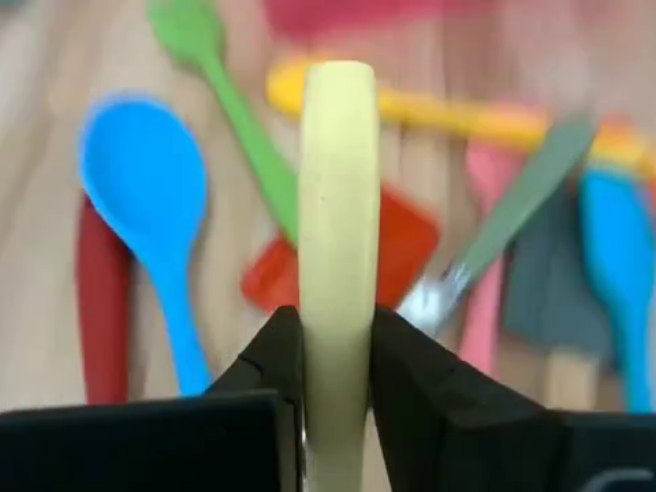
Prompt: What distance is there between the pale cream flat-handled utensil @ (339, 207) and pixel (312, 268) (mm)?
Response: The distance is about 14 millimeters.

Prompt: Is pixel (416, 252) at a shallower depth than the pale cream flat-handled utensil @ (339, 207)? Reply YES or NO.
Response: NO

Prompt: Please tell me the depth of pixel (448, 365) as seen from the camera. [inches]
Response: Its depth is about 2.9 inches.

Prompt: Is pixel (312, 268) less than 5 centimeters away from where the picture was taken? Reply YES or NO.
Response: NO

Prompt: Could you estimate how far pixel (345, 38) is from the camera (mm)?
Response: The camera is 276 millimeters from pixel (345, 38).

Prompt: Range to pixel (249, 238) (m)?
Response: 0.221 meters from the camera.

